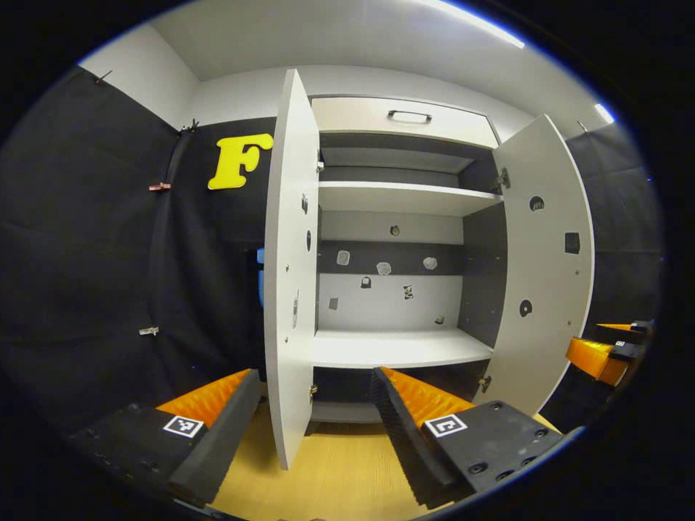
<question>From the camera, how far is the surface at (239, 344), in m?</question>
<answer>roughly 0.749 m</answer>
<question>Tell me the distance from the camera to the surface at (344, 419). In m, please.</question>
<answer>roughly 0.519 m</answer>
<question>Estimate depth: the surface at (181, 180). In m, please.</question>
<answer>roughly 0.749 m</answer>
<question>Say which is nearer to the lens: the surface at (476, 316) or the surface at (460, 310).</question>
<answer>the surface at (476, 316)</answer>
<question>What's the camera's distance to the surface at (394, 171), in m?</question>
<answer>roughly 0.738 m</answer>
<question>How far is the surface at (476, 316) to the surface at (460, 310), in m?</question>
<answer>roughly 0.101 m</answer>
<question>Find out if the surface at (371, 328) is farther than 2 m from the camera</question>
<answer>no</answer>
